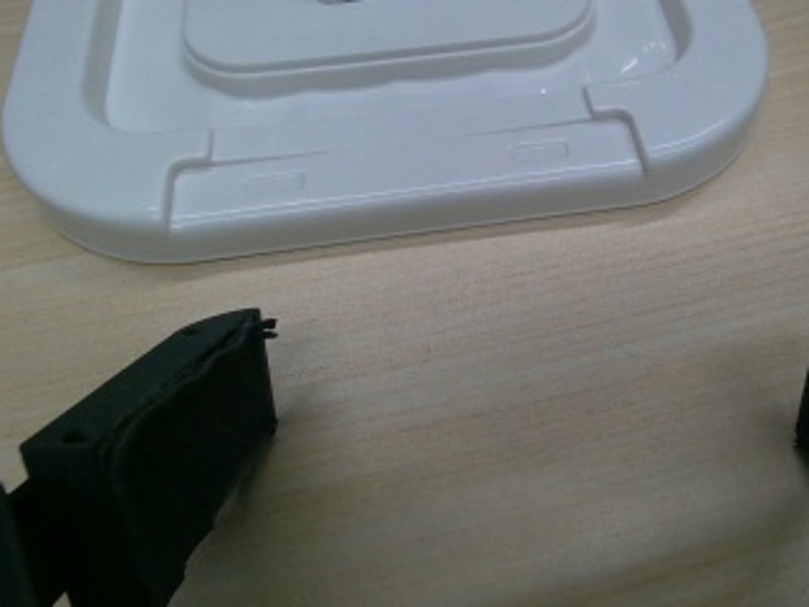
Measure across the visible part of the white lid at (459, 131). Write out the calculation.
Real size ≈ 15.9 cm
Edges: (3, 131), (744, 131)
Size in pixels = 744 - 3 = 741 px
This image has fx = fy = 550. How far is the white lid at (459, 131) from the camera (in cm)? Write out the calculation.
Distance = focal length * real size / size in pixels = 550 * 15.9 / 741 = 11.8 cm
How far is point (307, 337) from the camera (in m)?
0.11
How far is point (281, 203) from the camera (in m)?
0.11
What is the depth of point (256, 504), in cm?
9.4
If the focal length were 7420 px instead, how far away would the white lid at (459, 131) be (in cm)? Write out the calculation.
Distance = focal length * real size / size in pixels = 7420 * 15.9 / 741 = 159.2 cm
